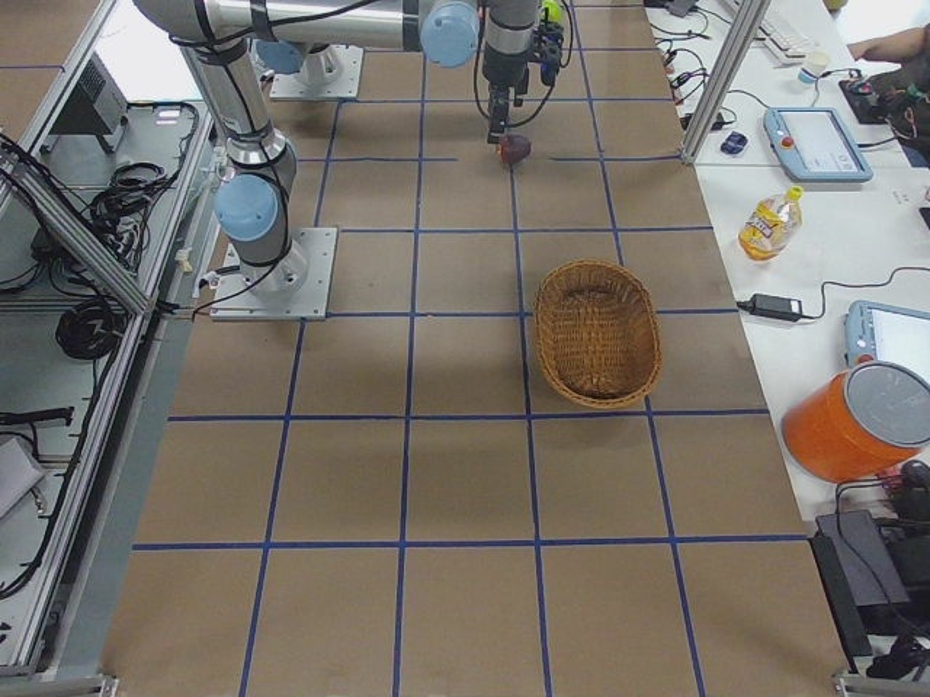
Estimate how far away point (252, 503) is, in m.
0.982
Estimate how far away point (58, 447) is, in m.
1.709
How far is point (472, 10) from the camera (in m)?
0.714
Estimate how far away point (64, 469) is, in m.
1.678
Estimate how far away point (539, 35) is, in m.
0.876
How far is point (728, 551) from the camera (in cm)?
93.3
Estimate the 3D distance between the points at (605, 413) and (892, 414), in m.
0.476
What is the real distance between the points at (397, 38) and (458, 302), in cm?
57.4
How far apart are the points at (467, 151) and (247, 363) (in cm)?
78.2
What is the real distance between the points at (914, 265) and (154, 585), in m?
1.813
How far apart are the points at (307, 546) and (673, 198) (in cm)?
115.0
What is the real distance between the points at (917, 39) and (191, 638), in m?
2.716
